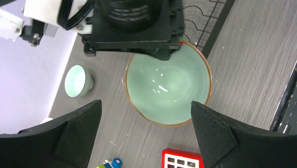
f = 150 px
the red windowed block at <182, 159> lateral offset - 7.3 cm to the right
